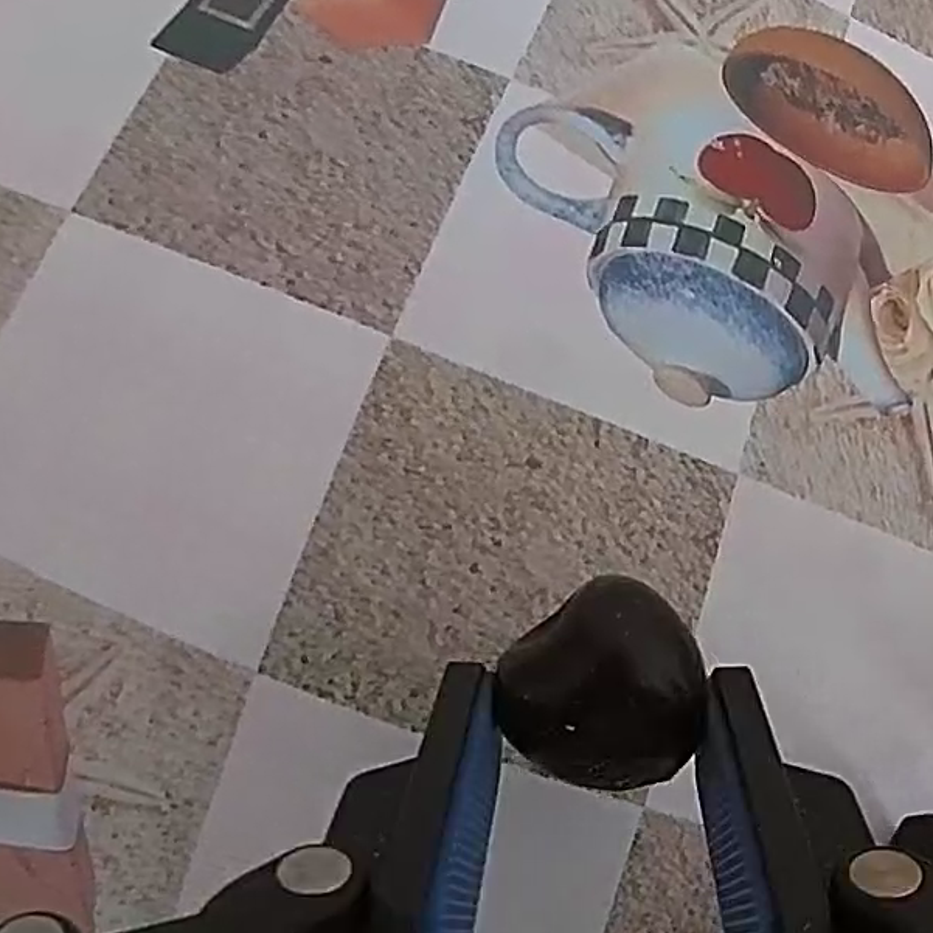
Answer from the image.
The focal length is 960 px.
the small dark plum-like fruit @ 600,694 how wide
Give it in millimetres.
26

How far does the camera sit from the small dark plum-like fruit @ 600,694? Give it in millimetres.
108

